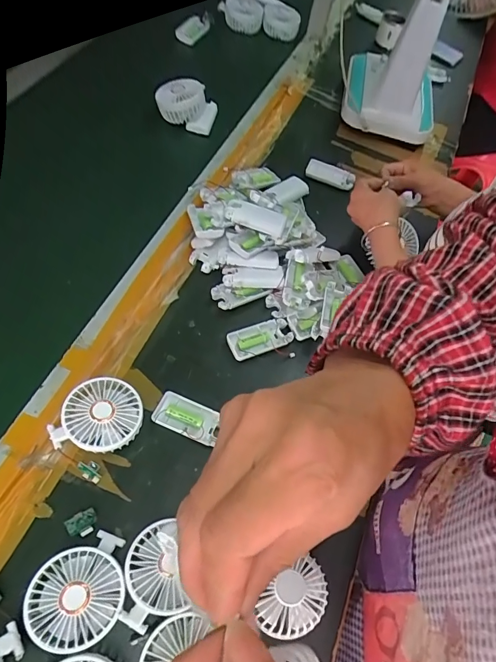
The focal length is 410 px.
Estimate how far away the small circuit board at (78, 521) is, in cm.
44.6
